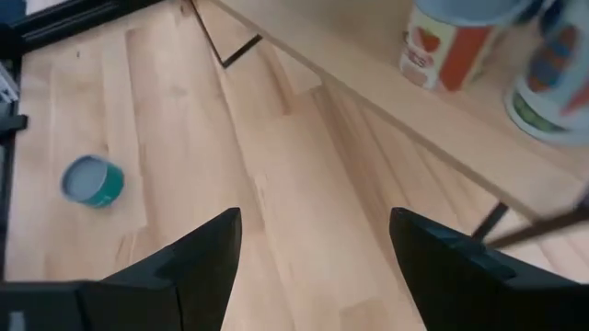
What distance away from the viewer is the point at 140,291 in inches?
1.81

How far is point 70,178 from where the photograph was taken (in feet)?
1.247

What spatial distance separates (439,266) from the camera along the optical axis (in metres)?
0.077

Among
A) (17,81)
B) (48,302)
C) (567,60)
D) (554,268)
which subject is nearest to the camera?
(48,302)

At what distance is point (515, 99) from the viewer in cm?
19.4

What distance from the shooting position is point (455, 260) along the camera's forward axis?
71mm

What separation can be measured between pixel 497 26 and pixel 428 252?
0.155m

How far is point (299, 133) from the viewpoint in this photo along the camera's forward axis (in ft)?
1.270

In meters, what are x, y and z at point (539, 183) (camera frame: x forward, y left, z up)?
(0.180, -0.153, -0.009)

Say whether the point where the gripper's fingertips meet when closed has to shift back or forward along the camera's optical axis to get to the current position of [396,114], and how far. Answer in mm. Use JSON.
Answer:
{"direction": "forward", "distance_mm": 106}

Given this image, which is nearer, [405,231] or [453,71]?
[405,231]

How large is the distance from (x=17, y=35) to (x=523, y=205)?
30.47 inches

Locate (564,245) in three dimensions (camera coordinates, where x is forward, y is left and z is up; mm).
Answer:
(291, -272, -76)

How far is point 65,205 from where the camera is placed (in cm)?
39.8

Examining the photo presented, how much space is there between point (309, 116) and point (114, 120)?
0.972 feet

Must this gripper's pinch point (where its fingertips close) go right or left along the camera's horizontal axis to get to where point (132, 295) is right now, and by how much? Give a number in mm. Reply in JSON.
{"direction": "left", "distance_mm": 34}

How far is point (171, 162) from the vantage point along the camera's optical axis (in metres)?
0.400

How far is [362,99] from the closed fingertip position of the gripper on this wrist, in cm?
14.8

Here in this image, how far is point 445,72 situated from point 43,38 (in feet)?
2.219

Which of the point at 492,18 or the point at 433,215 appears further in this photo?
the point at 433,215

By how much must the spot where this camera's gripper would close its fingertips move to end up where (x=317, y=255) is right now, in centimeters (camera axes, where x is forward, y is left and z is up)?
(21.3, -1.9, -7.6)

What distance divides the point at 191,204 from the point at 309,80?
0.232 meters

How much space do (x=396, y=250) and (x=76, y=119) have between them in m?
0.526

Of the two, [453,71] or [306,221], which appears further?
[306,221]

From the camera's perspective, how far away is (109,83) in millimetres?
481

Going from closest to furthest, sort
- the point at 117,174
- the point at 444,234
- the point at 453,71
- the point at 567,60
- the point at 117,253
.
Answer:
the point at 444,234 < the point at 567,60 < the point at 453,71 < the point at 117,253 < the point at 117,174

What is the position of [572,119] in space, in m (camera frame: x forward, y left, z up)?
(0.168, -0.161, 0.028)
